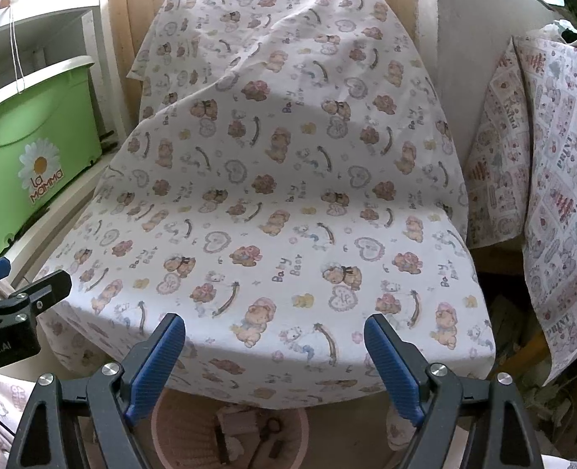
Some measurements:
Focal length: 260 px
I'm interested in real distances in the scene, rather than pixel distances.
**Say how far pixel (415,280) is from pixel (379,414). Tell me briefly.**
17.2 inches or so.

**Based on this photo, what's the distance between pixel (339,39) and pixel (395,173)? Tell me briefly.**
About 8.5 inches, straight-line.

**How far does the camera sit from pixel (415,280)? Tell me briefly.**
Somewhere near 9.0 inches.

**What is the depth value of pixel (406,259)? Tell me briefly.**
Depth: 9.9 inches.

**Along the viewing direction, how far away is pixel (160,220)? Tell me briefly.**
Depth: 12.6 inches.

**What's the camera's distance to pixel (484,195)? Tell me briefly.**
About 14.9 inches from the camera.

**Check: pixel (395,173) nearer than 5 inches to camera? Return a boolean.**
False

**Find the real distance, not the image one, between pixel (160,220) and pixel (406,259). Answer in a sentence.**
The distance is about 12.3 inches.

